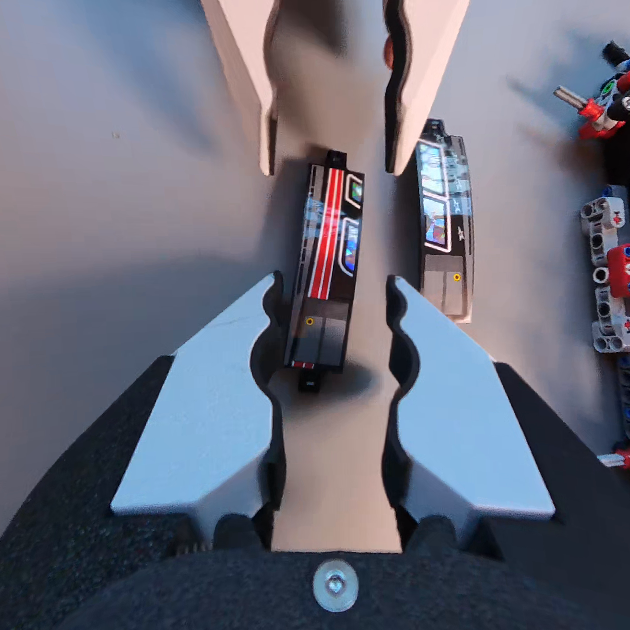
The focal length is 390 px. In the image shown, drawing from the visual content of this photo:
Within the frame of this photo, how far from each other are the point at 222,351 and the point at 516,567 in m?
0.072

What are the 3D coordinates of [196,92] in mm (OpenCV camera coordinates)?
(-49, -94, 165)

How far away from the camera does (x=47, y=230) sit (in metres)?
0.152

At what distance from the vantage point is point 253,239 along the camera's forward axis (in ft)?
0.531

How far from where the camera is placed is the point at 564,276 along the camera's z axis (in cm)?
17.8

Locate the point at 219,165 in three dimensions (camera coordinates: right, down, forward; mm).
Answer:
(-39, -63, 163)

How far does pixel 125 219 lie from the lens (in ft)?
0.512

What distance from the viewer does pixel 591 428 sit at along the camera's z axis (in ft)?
0.564

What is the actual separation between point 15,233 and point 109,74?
73mm

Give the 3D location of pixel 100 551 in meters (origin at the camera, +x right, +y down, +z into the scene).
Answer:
(-0.031, 0.034, 0.059)

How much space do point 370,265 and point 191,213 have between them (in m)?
0.077

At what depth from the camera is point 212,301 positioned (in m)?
0.157

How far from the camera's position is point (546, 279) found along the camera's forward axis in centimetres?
17.7

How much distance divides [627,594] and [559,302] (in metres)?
0.154

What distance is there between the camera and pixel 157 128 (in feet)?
0.529

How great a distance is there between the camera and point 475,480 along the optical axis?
0.065 meters

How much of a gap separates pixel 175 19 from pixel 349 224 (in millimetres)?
115
